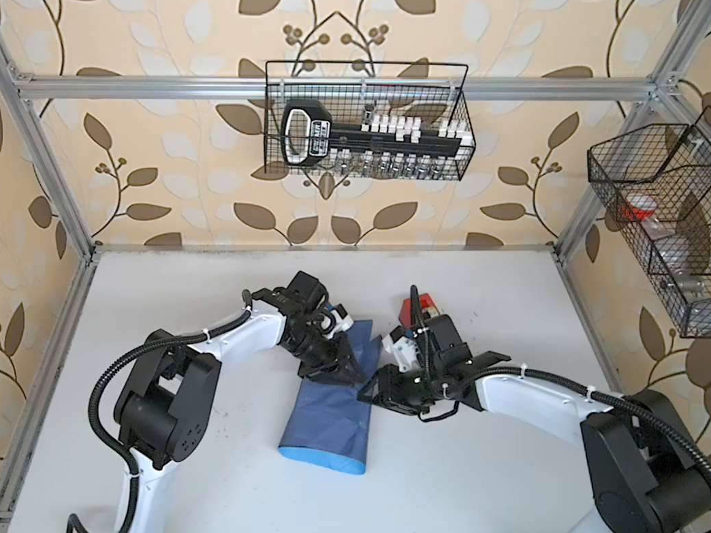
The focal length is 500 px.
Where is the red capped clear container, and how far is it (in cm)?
(639, 205), 82.1 cm
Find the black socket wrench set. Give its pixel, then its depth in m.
(383, 146), 0.847 m
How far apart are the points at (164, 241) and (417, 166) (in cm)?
65.2
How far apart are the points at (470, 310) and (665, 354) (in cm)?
35.7
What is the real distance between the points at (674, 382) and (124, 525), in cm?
95.9
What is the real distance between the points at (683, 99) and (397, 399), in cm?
73.9
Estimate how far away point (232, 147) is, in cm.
103.6
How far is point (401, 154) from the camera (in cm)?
87.1
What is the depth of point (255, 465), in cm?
90.1
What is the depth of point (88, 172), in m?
1.09
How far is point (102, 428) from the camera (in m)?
0.53
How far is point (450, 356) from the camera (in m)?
0.74
